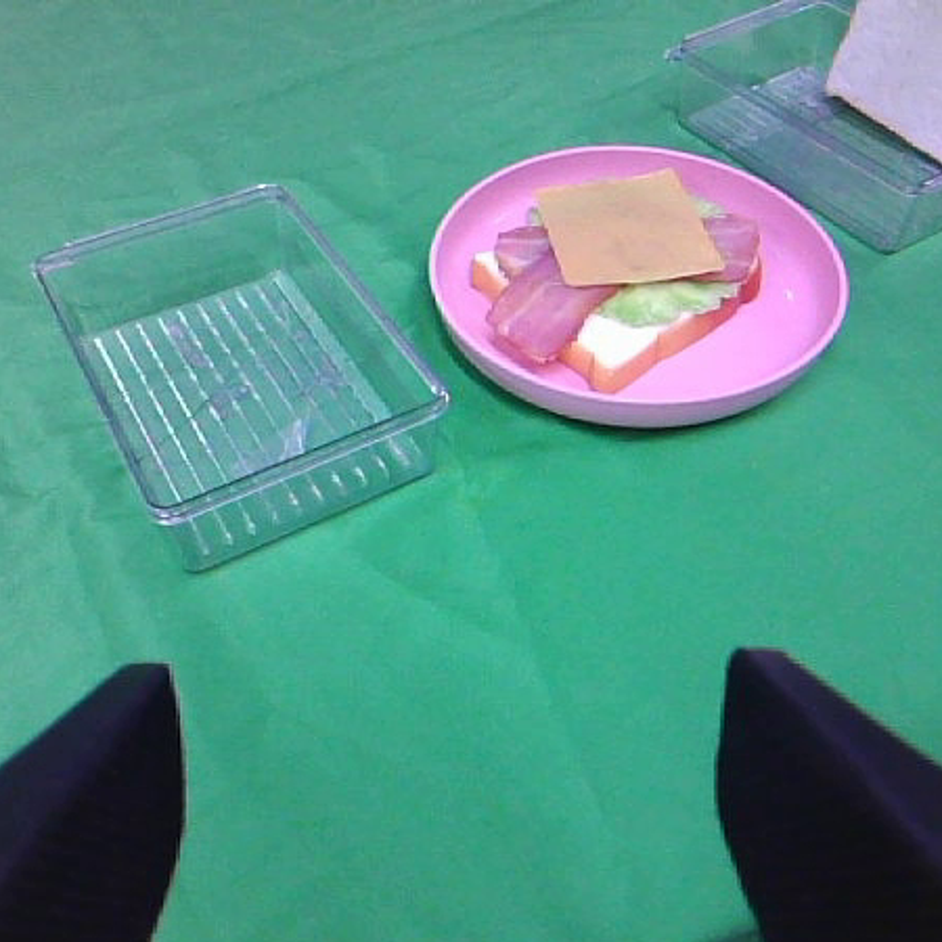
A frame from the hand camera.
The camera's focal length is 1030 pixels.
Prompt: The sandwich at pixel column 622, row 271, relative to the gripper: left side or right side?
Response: right

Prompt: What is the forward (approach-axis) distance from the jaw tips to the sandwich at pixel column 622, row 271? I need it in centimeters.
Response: 42

